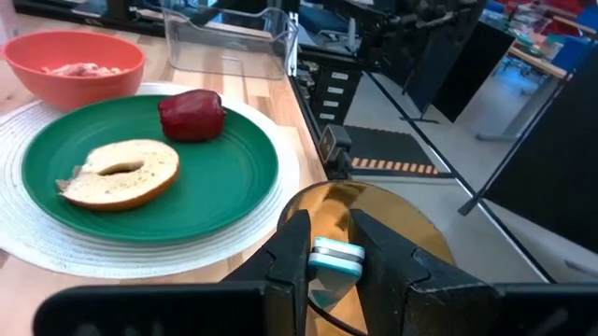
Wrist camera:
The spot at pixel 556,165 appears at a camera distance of 72.5 inches.
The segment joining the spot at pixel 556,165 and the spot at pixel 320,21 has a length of 87.1 inches.
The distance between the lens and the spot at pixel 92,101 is 15.1 inches.
